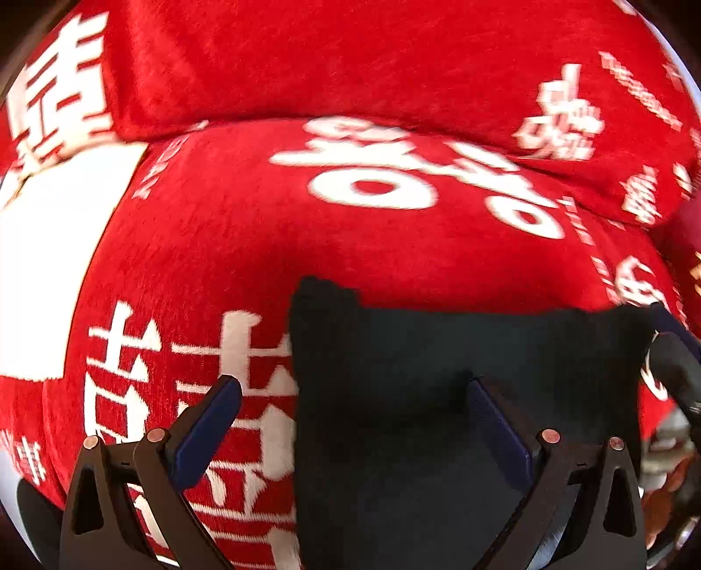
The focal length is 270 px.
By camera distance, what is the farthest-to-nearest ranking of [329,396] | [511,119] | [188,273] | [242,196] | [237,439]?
[511,119] → [242,196] → [188,273] → [237,439] → [329,396]

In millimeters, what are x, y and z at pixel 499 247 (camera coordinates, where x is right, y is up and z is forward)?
(150, 52, 244)

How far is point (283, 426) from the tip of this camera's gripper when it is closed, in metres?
0.066

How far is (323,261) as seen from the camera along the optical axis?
205 millimetres

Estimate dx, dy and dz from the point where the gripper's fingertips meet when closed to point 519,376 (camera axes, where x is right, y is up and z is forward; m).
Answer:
(0.098, -0.011, 0.002)

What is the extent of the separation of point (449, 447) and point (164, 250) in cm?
25.7

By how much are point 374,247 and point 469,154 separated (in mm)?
250

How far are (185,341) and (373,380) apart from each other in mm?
135

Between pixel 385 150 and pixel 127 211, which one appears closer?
pixel 127 211

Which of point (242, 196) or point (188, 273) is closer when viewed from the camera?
point (188, 273)

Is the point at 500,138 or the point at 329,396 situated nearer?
the point at 329,396

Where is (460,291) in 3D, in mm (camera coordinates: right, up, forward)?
(89, 6, 211)

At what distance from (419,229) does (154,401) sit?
10.13 inches

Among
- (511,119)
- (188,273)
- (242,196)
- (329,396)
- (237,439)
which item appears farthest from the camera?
(511,119)

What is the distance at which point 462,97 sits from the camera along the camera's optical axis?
26.1 centimetres

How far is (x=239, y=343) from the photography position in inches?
6.68

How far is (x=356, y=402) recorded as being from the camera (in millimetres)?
115

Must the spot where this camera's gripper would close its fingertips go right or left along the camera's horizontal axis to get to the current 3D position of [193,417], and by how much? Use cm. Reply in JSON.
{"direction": "left", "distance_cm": 5.7}

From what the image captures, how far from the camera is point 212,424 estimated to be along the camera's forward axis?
84 millimetres

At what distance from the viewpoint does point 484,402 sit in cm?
10.0

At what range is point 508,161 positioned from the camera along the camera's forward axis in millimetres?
347

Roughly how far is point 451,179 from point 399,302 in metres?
0.188

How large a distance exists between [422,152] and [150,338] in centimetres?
35.5

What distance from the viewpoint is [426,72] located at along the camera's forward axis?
0.236 m

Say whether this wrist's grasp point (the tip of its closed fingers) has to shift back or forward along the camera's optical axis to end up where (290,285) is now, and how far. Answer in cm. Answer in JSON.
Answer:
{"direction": "forward", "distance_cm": 6.2}

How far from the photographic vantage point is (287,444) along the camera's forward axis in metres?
0.149

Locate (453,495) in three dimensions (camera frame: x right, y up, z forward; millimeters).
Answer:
(57, -110, 114)
